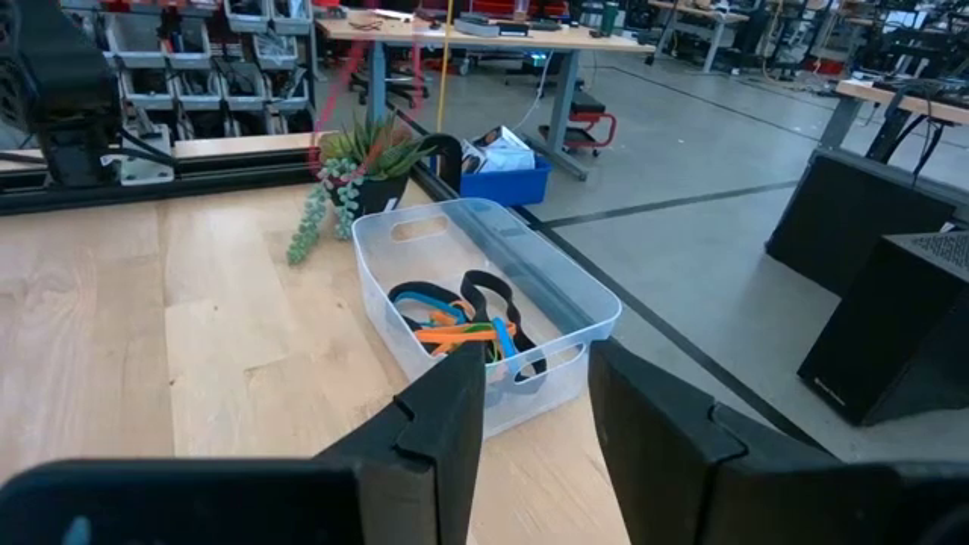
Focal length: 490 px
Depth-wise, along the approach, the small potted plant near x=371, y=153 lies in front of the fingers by 42.5 cm.
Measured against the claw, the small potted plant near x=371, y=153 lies left.
